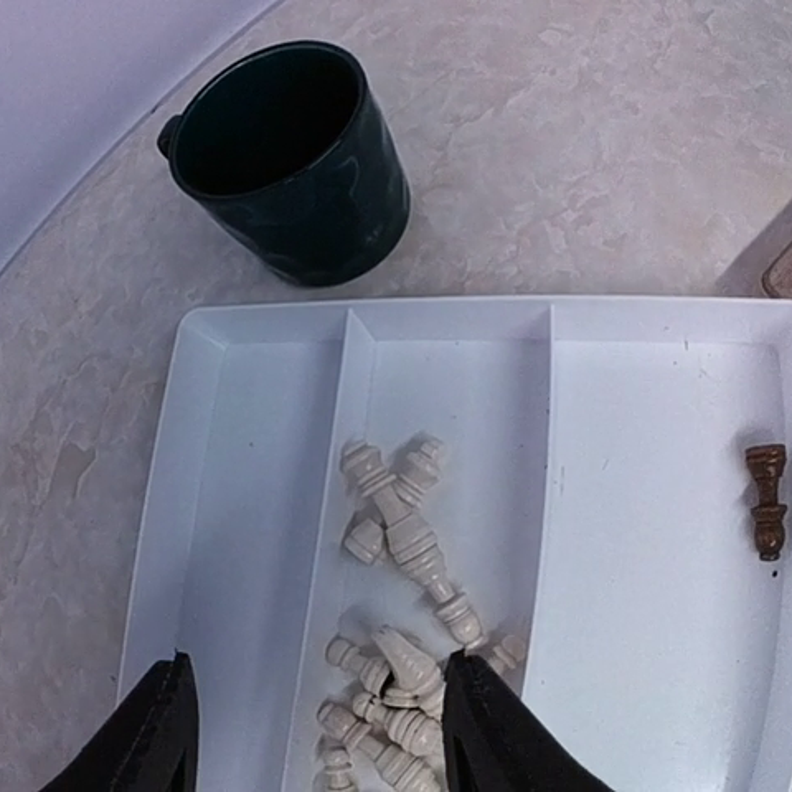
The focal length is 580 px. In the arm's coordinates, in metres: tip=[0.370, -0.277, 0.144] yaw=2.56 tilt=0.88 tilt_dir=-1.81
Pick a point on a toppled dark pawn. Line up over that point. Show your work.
Toppled dark pawn: pixel (764, 461)
Where the gripper would land: (446, 637)
Offset right in the picture ≈ 0.130 m
Offset up in the picture ≈ 0.048 m
Picture right, in the arm's axes = (cos(yaw), sin(yaw)) = (cos(2.56), sin(2.56)) = (-0.836, 0.549)
Picture up, in the arm's axes = (-sin(yaw), cos(yaw)) = (-0.549, -0.836)
Move = offset right · picture right + offset up · picture up = 0.130 · (-0.836, 0.549) + 0.048 · (-0.549, -0.836) = (-0.135, 0.031) m
Target = tip + move = (0.370, -0.277) + (-0.135, 0.031) = (0.235, -0.246) m
Length of the move = √((-0.135)² + 0.031²) = 0.139 m
Lined up before the move (within 0.02 m)? 0.139 ≥ 0.02, so no
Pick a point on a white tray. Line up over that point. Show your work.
White tray: pixel (596, 419)
Where the gripper would land: (446, 637)
Offset right in the picture ≈ 0.067 m
Offset up in the picture ≈ 0.078 m
Picture right, in the arm's axes = (cos(yaw), sin(yaw)) = (cos(2.56), sin(2.56)) = (-0.836, 0.549)
Picture up, in the arm's axes = (-sin(yaw), cos(yaw)) = (-0.549, -0.836)
Move = offset right · picture right + offset up · picture up = 0.067 · (-0.836, 0.549) + 0.078 · (-0.549, -0.836) = (-0.099, -0.028) m
Target = tip + move = (0.370, -0.277) + (-0.099, -0.028) = (0.271, -0.305) m
Length of the move = √((-0.099)² + (-0.028)²) = 0.103 m
Lined up before the move (within 0.02 m)? 0.103 ≥ 0.02, so no
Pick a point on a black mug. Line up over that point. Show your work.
Black mug: pixel (281, 147)
Where the gripper would land: (446, 637)
Offset right in the picture ≈ -0.050 m
Offset up in the picture ≈ 0.224 m
Picture right, in the arm's axes = (cos(yaw), sin(yaw)) = (cos(2.56), sin(2.56)) = (-0.836, 0.549)
Picture up, in the arm's axes = (-sin(yaw), cos(yaw)) = (-0.549, -0.836)
Move = offset right · picture right + offset up · picture up = -0.050 · (-0.836, 0.549) + 0.224 · (-0.549, -0.836) = (-0.081, -0.215) m
Target = tip + move = (0.370, -0.277) + (-0.081, -0.215) = (0.289, -0.492) m
Length of the move = √((-0.081)² + (-0.215)²) = 0.230 m
Lined up before the move (within 0.02 m)? 0.230 ≥ 0.02, so no
